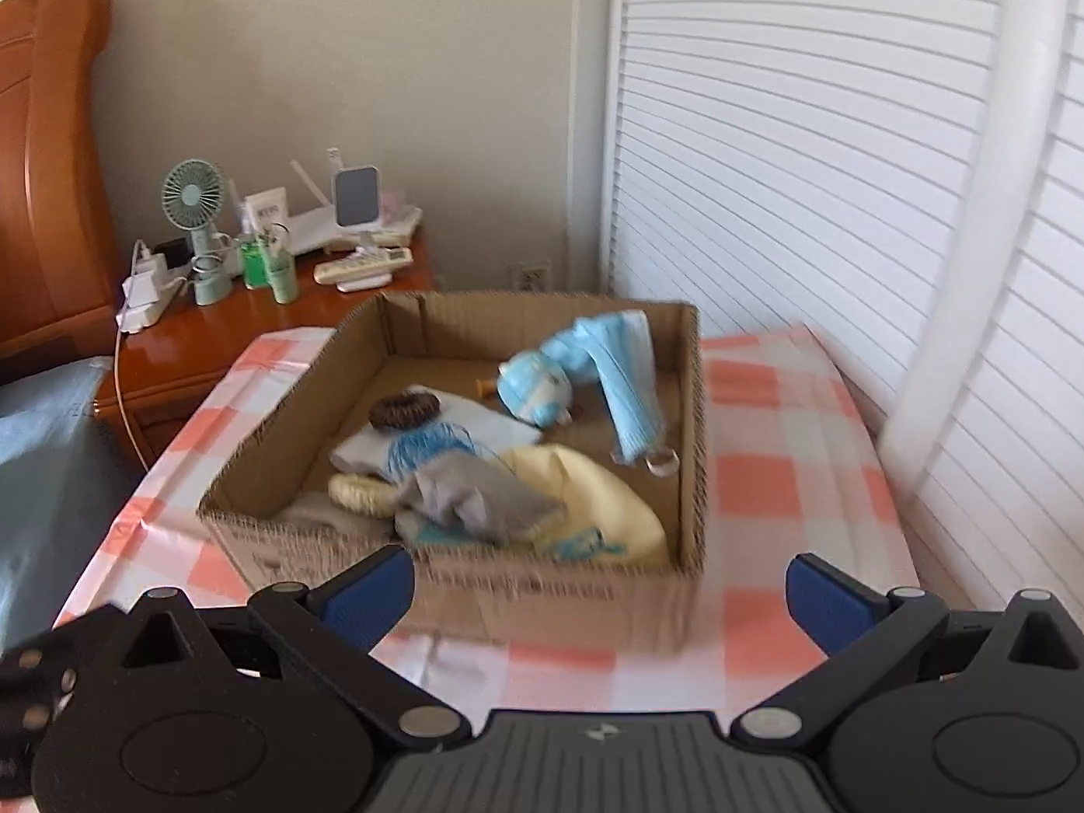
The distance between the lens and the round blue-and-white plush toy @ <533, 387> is 37.8 cm.
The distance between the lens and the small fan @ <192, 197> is 61.9 cm.
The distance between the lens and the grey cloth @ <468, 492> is 30.1 cm.
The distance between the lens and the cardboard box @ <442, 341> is 46.0 cm.
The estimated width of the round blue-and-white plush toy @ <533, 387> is 5.1 cm.
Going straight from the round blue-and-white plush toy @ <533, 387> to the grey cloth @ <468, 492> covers 10.1 cm.
